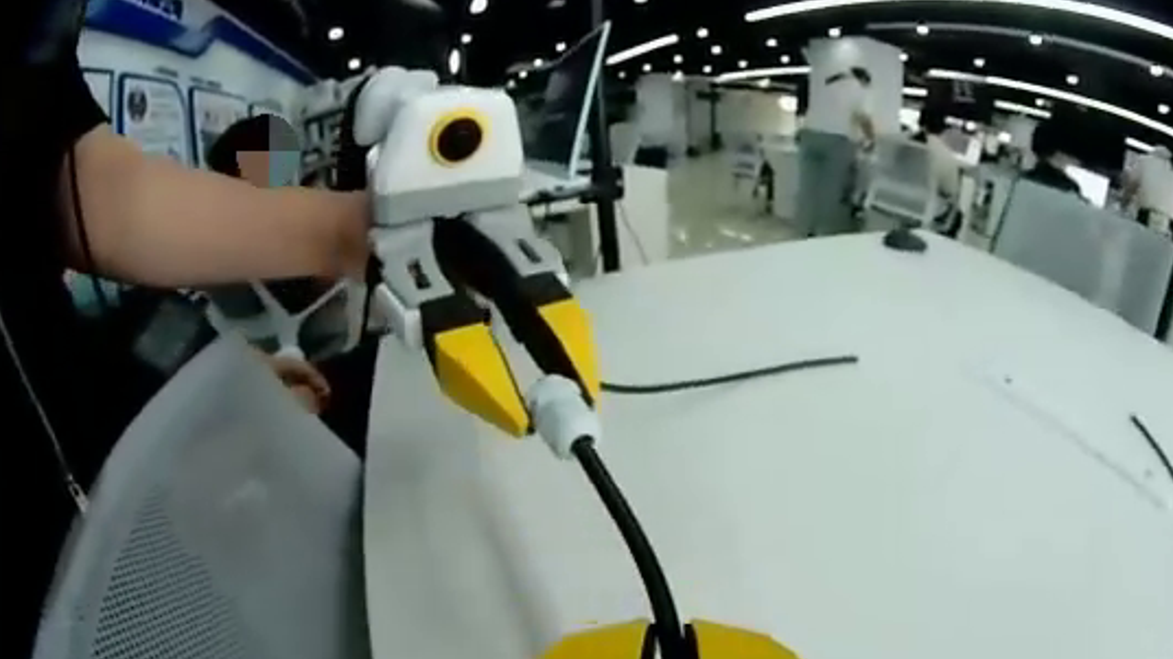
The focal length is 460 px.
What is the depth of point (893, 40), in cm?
374.8
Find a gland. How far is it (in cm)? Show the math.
Location: (563, 423)
Endpoints: (534, 428), (587, 403)
Size in pixels = sqrt((587 - 534)^2 + (428 - 403)^2) = 59 px
True size: about 2.1 cm
Depth = focal length * true size / size in pixels = 460 * 2.1 / 59 = 16.4 cm
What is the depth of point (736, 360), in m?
0.45
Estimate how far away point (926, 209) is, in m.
2.29
